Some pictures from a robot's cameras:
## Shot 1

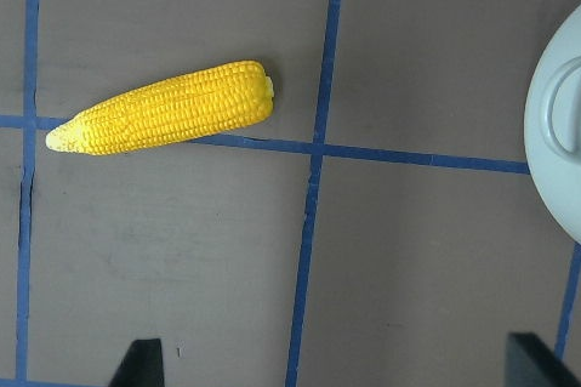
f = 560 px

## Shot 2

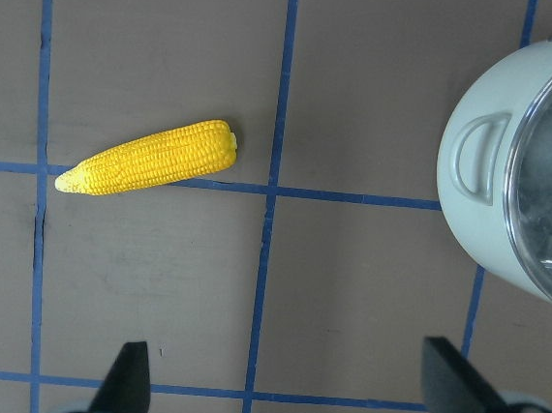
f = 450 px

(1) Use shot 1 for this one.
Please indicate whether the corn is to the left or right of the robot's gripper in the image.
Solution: left
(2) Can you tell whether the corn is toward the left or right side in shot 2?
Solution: left
